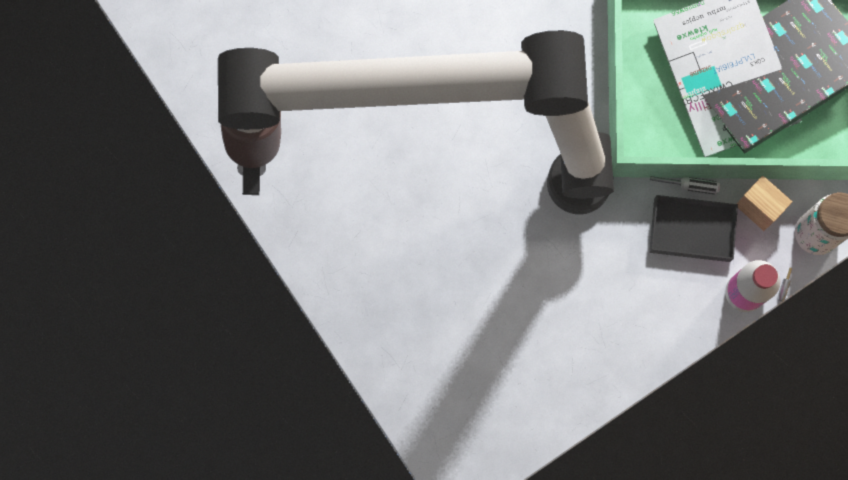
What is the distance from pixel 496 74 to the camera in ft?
5.084

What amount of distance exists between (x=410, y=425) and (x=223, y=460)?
0.718 m

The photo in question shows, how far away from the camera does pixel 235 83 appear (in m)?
1.594

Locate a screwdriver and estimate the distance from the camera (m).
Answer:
(692, 184), 2.026 m

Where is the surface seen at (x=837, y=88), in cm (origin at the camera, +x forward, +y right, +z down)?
(200.1, 56.1, -20.5)

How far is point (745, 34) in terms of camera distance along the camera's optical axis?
2.036 meters

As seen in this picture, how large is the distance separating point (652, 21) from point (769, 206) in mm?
320

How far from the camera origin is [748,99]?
2023mm

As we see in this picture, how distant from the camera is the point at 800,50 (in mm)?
2031

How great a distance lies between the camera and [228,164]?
204.7 centimetres

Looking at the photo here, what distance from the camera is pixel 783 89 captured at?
2017 mm

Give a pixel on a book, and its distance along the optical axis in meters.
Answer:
(715,58), 2.039 meters

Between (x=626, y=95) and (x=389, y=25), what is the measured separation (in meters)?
0.348

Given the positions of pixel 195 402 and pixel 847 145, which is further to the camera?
pixel 195 402

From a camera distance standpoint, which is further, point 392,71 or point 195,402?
point 195,402

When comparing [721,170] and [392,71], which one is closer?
[392,71]

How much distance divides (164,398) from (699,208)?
1.071 metres

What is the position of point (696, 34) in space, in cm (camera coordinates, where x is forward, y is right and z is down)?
(204.4, 37.7, -28.5)

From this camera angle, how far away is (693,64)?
2.043 metres
